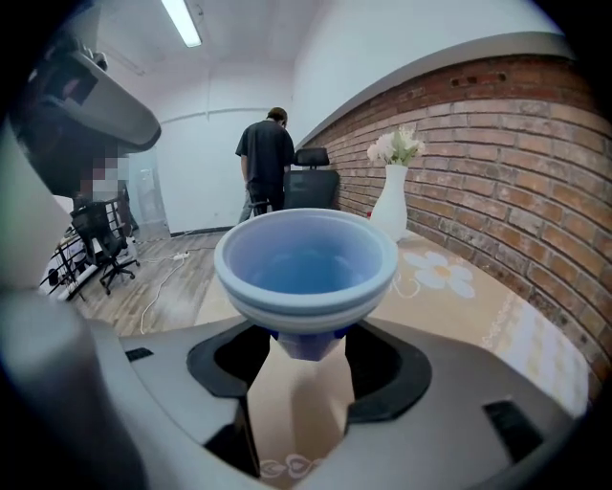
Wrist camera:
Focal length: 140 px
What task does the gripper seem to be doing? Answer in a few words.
Holding a blue bowl over the table

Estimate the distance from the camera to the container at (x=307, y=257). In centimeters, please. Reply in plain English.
Estimated at 10.7 cm.

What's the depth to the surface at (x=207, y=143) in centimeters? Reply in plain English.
The surface at (x=207, y=143) sits about 182.1 cm away.

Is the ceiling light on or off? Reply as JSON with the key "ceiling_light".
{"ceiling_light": "on"}

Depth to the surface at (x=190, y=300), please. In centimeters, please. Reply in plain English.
Maybe 102.1 cm.

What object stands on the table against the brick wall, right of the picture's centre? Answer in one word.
Vase

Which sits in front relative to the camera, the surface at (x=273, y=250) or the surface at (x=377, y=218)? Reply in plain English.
Looks like the surface at (x=273, y=250).

